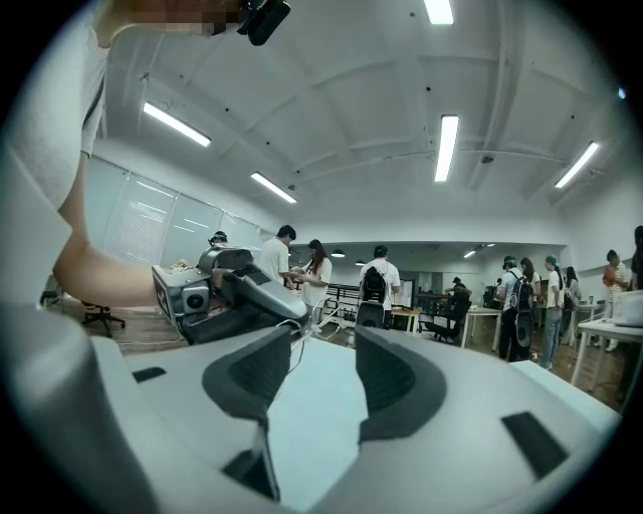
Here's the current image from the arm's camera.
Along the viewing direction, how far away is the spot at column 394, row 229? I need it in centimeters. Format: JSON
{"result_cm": 334.8}

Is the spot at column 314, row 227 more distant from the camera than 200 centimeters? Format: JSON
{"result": true}

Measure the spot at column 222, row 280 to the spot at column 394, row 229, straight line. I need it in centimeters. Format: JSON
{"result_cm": 373.8}

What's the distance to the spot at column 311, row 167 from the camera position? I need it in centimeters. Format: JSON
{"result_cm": 345.5}

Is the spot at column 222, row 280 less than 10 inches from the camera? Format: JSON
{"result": true}

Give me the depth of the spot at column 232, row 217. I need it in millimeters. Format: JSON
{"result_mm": 3754}

